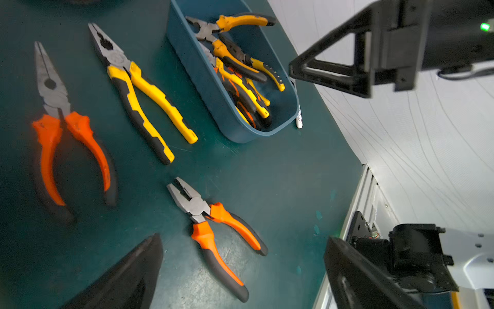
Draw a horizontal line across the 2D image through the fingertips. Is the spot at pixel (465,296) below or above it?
below
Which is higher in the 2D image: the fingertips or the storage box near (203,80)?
the storage box near (203,80)
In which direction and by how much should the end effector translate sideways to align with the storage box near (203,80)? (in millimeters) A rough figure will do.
left 58
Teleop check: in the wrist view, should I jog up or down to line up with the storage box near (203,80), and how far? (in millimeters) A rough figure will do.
up 59
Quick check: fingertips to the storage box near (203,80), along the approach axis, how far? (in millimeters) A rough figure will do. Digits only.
197
